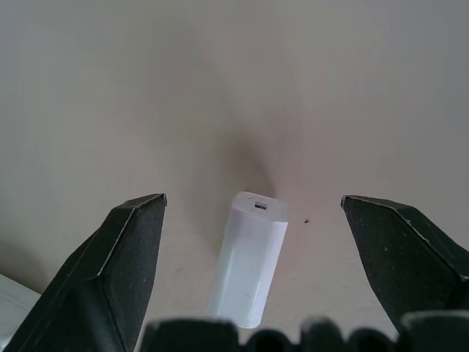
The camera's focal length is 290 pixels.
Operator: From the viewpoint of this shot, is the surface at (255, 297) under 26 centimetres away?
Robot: Yes
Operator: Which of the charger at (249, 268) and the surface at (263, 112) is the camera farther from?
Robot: The surface at (263, 112)
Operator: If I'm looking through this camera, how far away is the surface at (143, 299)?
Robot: 8.0 centimetres
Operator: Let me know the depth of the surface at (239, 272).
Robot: 13.0 centimetres
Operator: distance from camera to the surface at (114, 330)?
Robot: 6.3 centimetres
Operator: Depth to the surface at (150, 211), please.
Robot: 8.8 centimetres
